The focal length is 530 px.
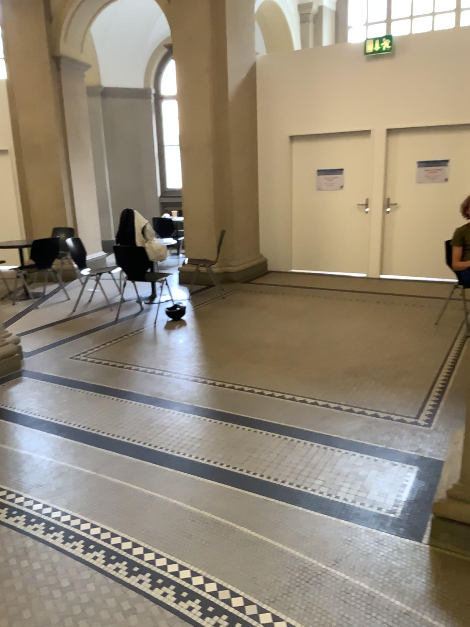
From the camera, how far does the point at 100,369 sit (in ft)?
13.9

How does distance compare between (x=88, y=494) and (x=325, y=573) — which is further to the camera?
(x=88, y=494)

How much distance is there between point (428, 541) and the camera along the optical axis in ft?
7.03

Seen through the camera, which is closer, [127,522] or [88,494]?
[127,522]

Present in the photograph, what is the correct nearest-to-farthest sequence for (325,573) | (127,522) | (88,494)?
(325,573), (127,522), (88,494)

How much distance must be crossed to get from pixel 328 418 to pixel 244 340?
5.54 ft

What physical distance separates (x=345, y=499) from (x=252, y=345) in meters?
2.37

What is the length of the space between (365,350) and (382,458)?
1749 mm

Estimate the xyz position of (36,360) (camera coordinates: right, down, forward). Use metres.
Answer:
(-1.69, 0.41, 4.48)

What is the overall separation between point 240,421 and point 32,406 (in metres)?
1.46

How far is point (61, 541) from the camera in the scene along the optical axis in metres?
2.25

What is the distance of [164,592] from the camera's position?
6.41ft

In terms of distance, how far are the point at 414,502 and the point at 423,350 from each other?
2145 millimetres

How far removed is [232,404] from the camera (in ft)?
11.7

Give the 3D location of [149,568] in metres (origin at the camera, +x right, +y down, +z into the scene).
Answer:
(-0.34, 1.01, 2.08)

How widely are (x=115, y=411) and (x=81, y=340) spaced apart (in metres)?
1.67

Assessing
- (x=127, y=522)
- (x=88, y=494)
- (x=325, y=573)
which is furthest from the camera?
(x=88, y=494)

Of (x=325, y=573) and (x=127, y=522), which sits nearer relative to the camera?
(x=325, y=573)

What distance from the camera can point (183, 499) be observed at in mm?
2504

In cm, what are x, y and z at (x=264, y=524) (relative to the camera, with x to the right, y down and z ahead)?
(12, 93, 231)

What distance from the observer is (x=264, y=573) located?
2.03 m

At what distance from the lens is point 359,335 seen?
15.9 ft

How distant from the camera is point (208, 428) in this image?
127 inches
